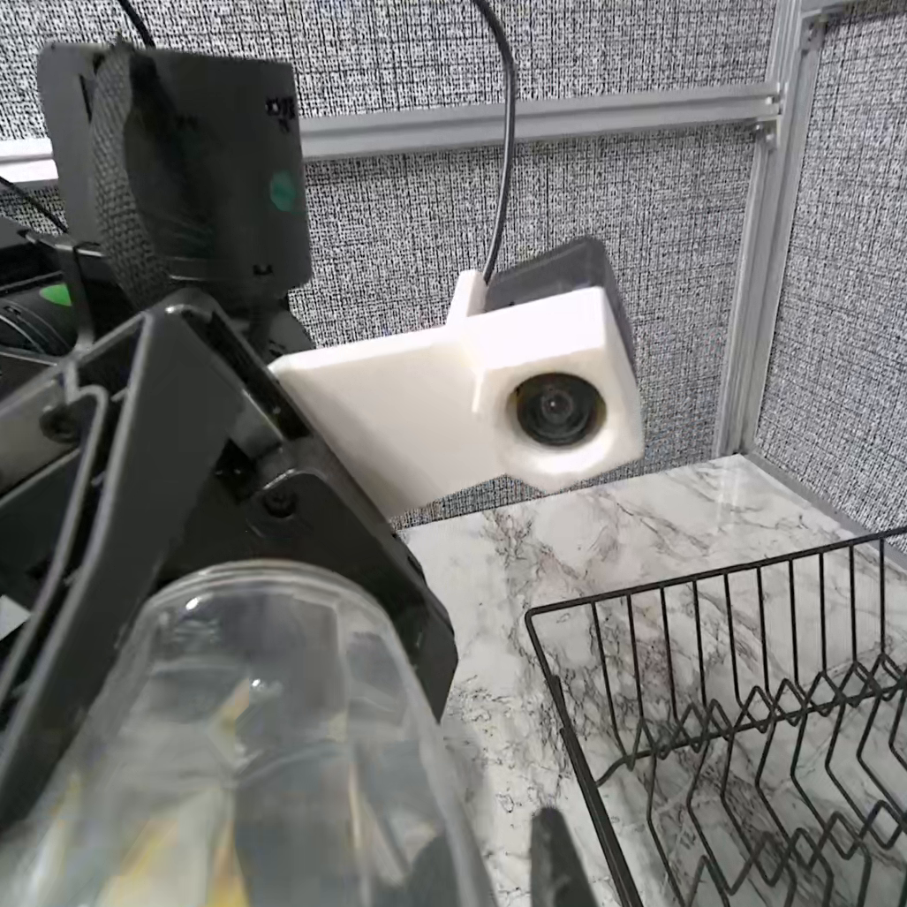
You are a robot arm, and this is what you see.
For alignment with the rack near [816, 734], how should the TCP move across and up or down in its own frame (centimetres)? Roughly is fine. It's 25 cm to the right and 25 cm down.
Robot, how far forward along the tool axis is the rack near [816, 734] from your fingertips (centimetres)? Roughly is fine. Approx. 26 cm.
